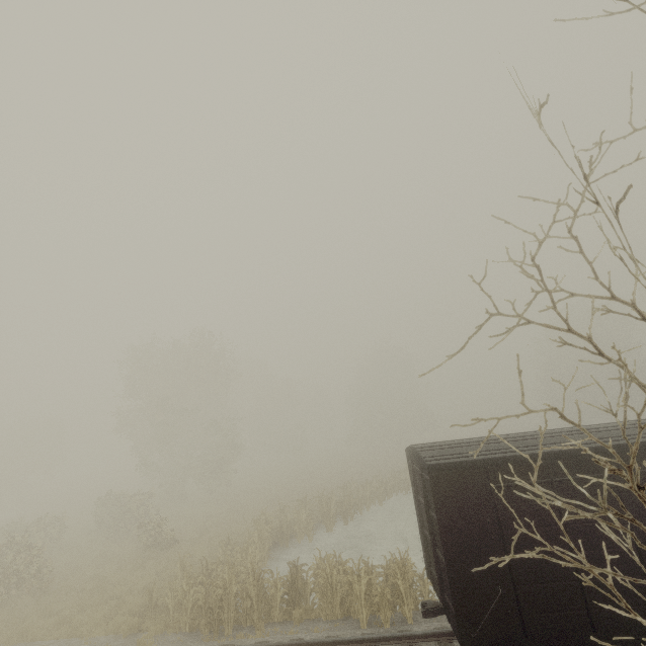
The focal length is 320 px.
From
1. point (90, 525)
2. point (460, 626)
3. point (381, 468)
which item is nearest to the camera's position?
point (460, 626)

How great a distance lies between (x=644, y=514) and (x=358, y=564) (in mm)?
7643

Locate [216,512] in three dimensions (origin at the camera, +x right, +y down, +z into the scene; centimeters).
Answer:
(-871, 1563, 2627)

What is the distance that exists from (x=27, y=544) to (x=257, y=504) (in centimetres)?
1538

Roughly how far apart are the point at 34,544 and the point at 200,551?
8.06 m

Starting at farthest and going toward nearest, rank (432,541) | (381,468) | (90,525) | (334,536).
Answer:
(381,468), (90,525), (334,536), (432,541)

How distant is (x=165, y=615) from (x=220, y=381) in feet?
81.0

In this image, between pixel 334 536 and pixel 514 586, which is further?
pixel 334 536

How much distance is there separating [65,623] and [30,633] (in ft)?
3.24

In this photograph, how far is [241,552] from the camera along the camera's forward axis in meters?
14.4

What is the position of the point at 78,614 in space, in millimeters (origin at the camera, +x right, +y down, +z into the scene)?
(-10171, 12190, 13383)

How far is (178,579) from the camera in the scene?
12.9m

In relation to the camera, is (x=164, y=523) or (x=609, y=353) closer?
(x=164, y=523)

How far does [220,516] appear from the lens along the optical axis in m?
24.0

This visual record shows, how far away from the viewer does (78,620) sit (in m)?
12.1

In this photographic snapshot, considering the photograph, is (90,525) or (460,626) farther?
(90,525)

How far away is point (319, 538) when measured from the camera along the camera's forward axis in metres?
19.4

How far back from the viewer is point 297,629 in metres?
10.1
